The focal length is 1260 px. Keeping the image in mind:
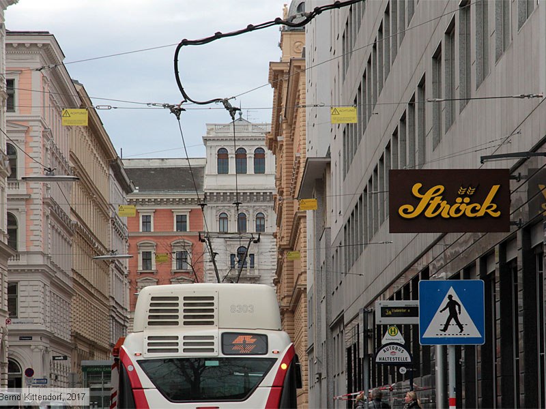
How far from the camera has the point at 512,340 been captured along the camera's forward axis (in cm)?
1727

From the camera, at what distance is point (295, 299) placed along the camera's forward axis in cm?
7943

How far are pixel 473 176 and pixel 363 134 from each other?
22055 mm

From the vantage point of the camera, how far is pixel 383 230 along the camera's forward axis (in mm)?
32131

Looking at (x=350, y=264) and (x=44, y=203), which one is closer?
(x=350, y=264)

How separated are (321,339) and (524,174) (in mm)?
45717

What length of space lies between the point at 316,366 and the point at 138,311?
1769 inches

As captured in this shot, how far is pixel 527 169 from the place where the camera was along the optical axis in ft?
50.4

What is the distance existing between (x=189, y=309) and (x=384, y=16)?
14.4 metres

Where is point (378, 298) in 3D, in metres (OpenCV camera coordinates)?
(2.89, 2.59, 34.66)

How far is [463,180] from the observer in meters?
16.1

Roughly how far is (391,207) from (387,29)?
15.3 meters

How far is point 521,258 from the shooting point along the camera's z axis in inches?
624

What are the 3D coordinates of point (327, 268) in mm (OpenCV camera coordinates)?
(2373, 2756, 54573)

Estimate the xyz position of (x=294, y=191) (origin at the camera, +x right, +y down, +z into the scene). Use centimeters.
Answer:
(135, -79, 7937)

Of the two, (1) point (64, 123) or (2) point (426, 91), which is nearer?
(2) point (426, 91)

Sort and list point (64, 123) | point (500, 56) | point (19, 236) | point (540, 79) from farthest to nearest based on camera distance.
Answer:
point (19, 236), point (64, 123), point (500, 56), point (540, 79)

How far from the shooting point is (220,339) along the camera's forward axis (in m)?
18.8

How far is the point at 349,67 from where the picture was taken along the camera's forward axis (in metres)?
43.6

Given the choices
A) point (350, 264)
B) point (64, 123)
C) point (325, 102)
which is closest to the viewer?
point (64, 123)

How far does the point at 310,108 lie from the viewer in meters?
69.1

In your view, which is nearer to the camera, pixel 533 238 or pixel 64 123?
pixel 533 238

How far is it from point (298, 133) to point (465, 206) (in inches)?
2347
